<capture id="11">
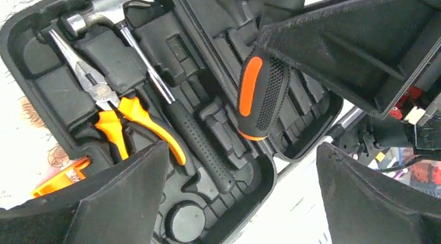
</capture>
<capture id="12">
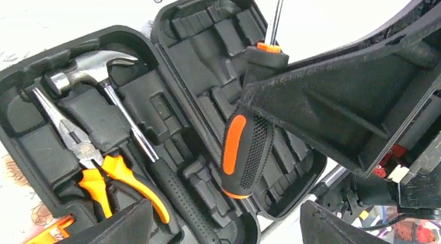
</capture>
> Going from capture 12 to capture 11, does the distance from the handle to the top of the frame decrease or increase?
Decrease
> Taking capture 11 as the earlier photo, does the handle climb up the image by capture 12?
No
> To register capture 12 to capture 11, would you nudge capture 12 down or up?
Up
